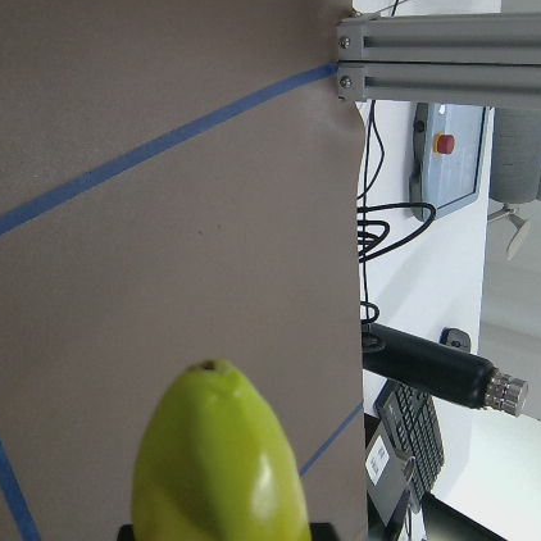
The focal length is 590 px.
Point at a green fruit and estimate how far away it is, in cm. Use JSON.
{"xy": [214, 473], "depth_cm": 13.9}
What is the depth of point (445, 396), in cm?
79.7
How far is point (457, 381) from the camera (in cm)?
77.9
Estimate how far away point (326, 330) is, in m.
0.592
